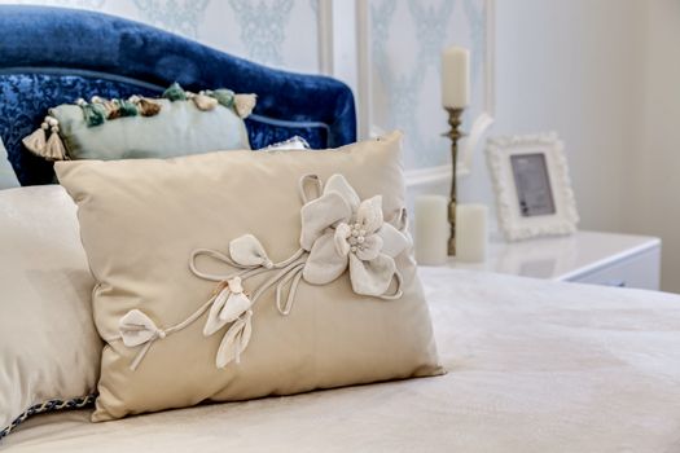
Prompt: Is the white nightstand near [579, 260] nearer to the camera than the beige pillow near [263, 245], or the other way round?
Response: The beige pillow.

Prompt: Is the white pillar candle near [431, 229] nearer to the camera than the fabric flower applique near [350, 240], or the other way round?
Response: The fabric flower applique.

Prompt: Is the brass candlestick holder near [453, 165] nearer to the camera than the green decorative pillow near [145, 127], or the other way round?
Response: The green decorative pillow.

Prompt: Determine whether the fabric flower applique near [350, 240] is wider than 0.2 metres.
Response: No.

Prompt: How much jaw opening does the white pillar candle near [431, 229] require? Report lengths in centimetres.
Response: About 7.1 centimetres.

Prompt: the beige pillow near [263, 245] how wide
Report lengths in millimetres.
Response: About 466 millimetres.

